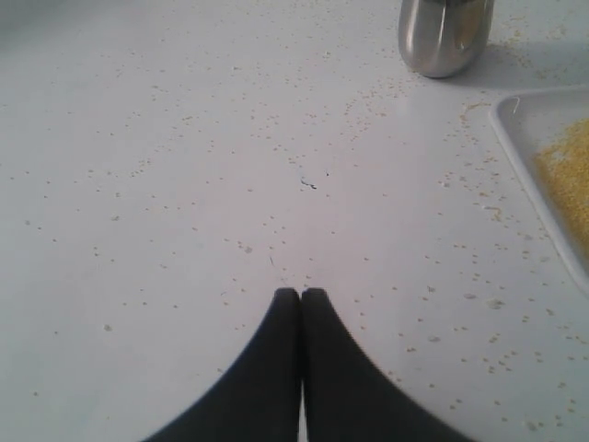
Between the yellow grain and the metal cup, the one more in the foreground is the yellow grain.
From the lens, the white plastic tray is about 34.3 cm away.
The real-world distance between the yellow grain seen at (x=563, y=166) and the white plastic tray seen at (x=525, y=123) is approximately 4.9 cm.
